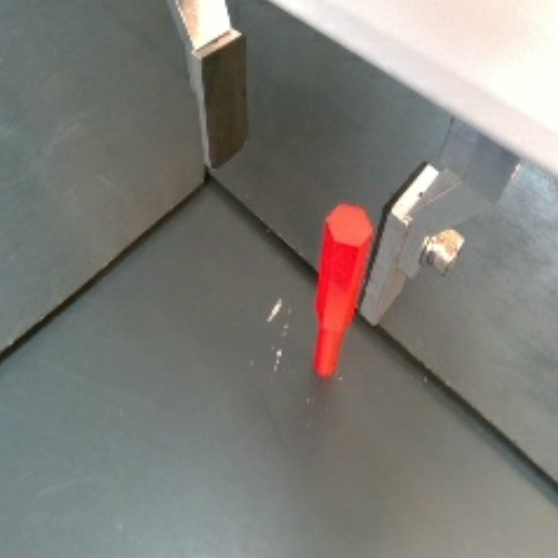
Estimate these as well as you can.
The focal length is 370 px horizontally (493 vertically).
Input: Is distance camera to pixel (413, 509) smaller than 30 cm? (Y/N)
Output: Y
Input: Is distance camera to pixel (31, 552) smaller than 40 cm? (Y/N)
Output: Y
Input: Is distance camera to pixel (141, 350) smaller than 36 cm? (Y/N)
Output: Y
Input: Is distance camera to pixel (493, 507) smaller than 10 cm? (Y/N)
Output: N
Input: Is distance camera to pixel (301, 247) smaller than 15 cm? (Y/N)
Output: N
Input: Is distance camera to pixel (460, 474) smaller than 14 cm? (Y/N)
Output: N
